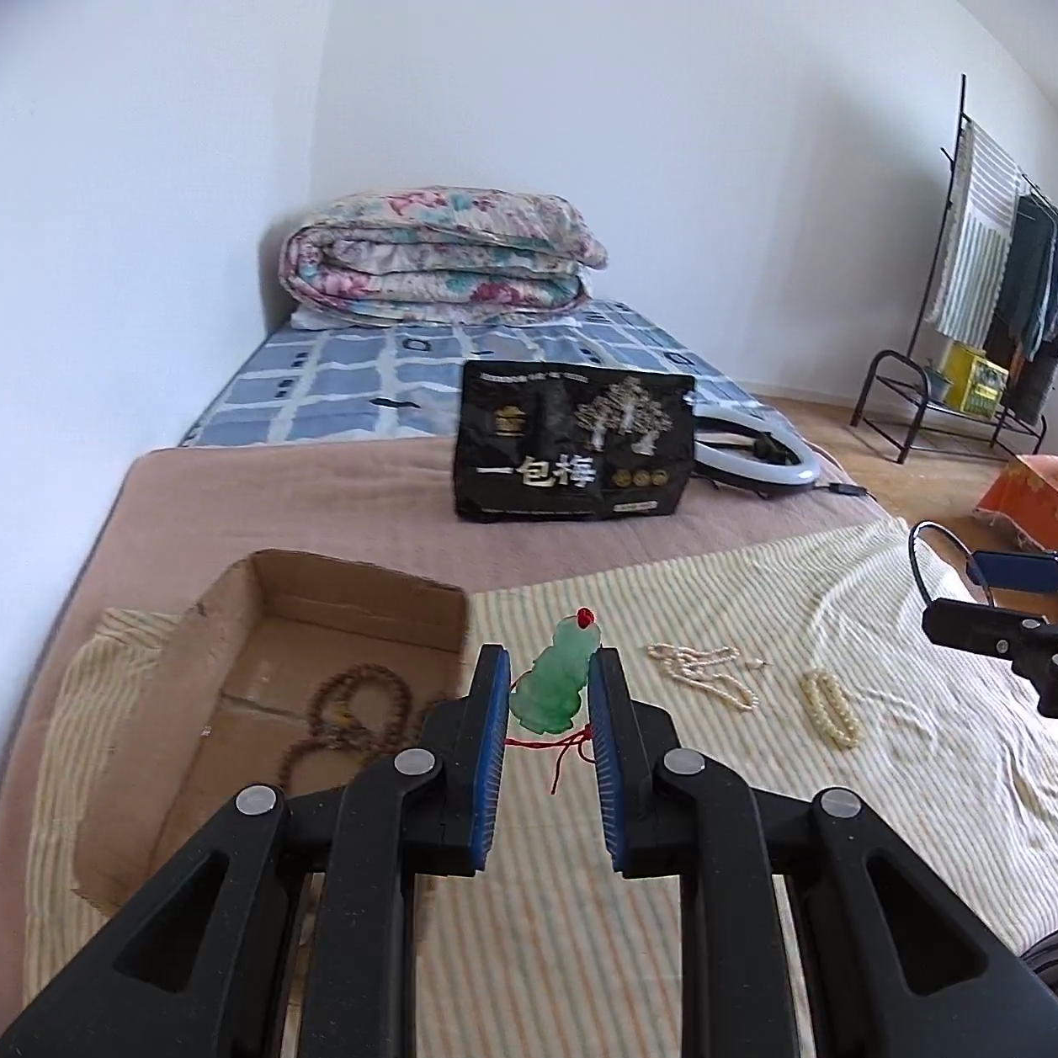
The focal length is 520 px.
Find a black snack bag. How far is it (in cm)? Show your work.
Location: (554, 442)
Edge pixels: (574, 365), (574, 518)
Apparent span = 518 - 365 = 153 px
Physical span ≈ 14.7 cm
Depth = focal length * physical span / apparent span = 520 * 14.7 / 153 = 50.0 cm
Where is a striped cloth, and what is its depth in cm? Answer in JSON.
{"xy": [550, 963], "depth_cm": 19.7}
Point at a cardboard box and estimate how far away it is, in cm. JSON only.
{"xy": [283, 621], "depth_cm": 34.5}
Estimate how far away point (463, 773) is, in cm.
7.8
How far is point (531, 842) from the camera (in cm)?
25.5
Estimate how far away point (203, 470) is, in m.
0.489
